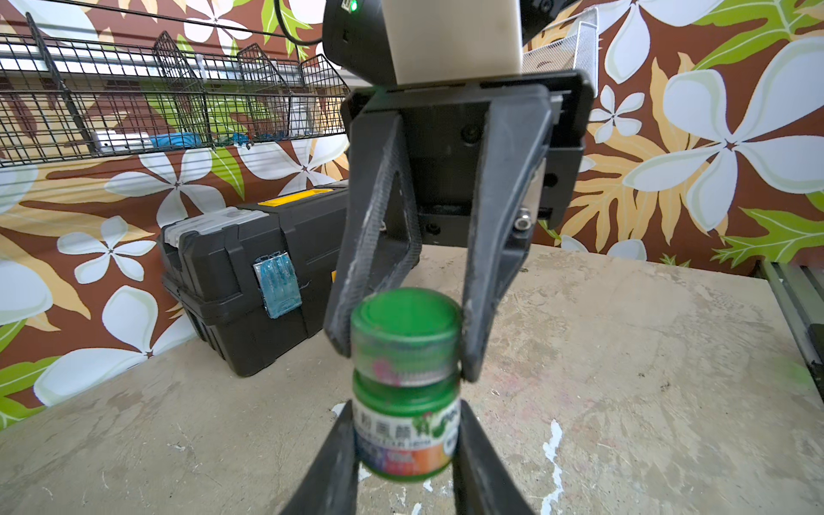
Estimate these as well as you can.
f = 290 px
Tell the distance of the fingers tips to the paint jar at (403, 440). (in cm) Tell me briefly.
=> The separation between the fingertips and the paint jar at (403, 440) measures 2.8cm.
